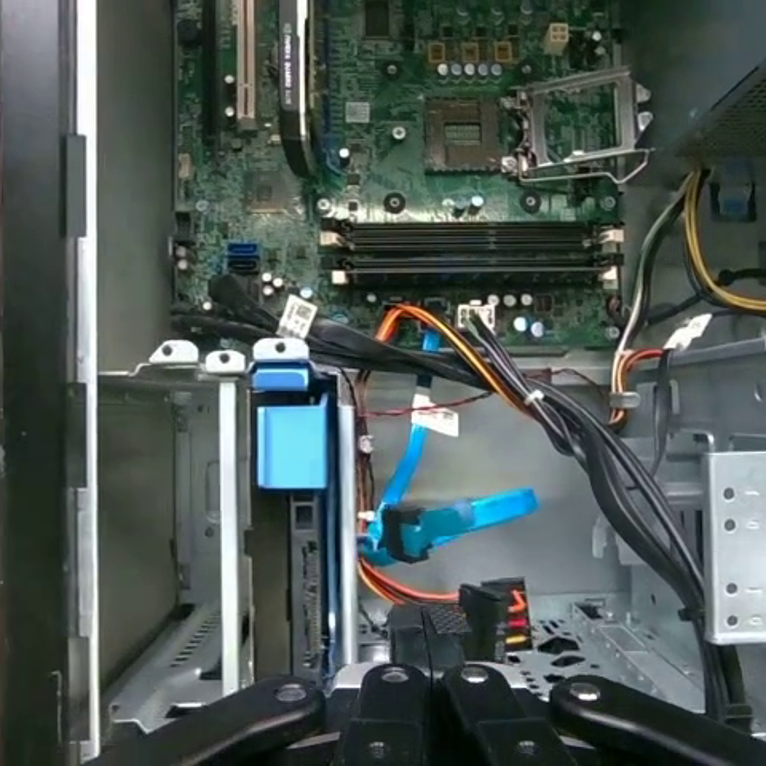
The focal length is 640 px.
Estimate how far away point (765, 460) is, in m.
0.199
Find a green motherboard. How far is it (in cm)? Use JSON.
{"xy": [412, 208], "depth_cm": 34.7}
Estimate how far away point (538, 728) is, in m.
0.095
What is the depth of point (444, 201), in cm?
34.8
